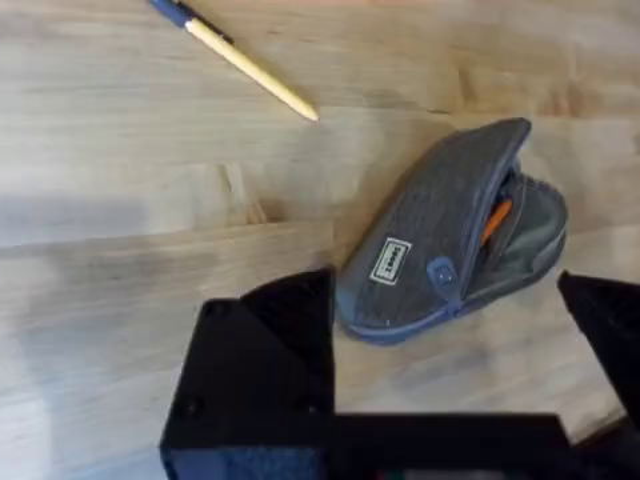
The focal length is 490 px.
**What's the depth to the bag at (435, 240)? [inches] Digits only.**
14.0

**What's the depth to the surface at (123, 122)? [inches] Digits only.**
12.8

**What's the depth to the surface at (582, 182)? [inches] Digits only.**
22.6

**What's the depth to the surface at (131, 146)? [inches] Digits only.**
12.9

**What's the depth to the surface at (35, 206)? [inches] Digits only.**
11.7

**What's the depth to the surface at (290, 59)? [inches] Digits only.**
15.3

